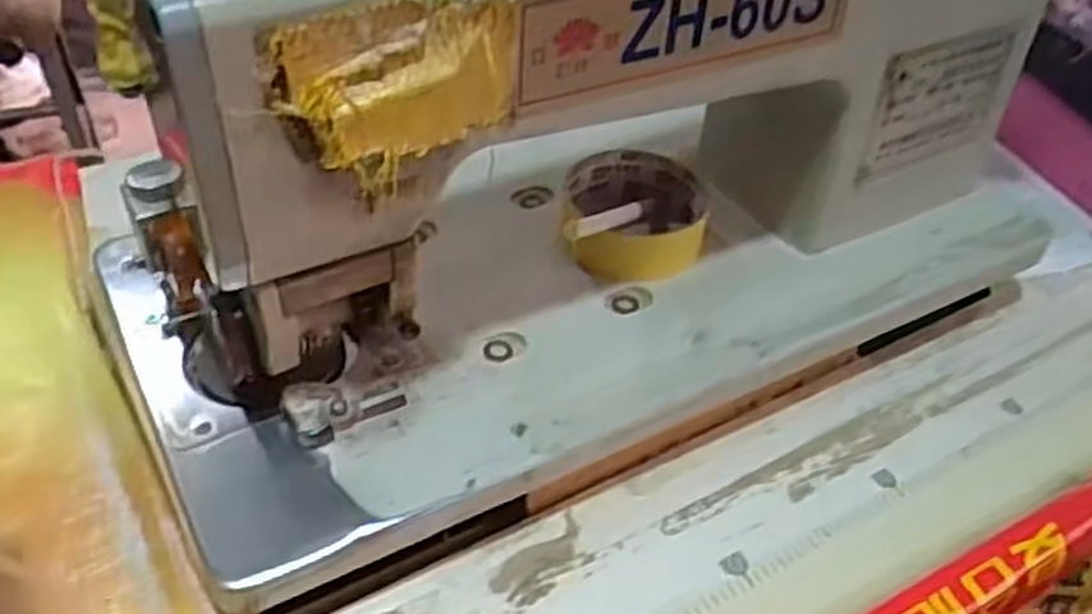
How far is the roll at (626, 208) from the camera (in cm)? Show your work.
Edges: (563, 218), (708, 218)
Actual span ≈ 8.1 cm
Span in the image = 708 - 563 = 145 px
Focal length ≈ 940 px
Depth = focal length * actual span / span in the image = 940 * 8.1 / 145 = 52.5 cm
